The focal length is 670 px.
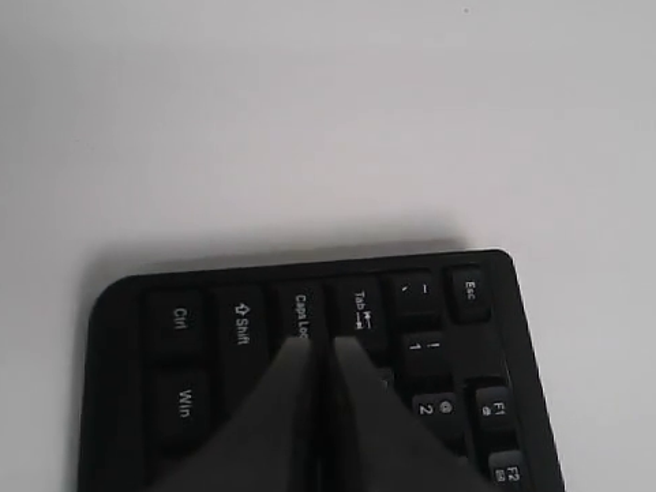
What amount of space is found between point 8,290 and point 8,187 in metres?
0.035

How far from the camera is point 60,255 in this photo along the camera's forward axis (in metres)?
0.218

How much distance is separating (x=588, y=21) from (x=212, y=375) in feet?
0.746

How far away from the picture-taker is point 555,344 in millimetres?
247

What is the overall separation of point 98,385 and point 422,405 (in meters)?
0.096

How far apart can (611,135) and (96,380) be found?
0.728 feet

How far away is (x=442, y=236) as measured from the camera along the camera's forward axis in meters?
0.251

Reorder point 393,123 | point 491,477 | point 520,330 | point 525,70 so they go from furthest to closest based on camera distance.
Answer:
1. point 525,70
2. point 393,123
3. point 520,330
4. point 491,477

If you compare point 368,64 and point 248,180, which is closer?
point 248,180

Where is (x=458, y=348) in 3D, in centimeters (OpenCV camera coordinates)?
(4.2, 3.3, 21.8)

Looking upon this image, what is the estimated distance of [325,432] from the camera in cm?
10.4

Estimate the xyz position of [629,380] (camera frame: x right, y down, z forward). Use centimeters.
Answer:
(10.9, 4.9, 24.9)

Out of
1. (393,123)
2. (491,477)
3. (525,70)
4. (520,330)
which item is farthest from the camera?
(525,70)

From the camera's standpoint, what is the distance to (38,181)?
224 mm

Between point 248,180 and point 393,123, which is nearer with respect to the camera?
point 248,180

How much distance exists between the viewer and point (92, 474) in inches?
7.44

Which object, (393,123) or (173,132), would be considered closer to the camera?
(173,132)

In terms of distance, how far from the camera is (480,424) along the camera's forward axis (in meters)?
0.208

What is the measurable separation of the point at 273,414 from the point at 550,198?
8.14 inches

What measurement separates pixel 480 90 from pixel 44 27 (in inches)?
6.67

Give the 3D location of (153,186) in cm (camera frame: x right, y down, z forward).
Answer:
(-6.1, -2.1, 23.2)

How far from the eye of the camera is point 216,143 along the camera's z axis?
24.2 cm

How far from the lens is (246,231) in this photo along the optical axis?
235 mm
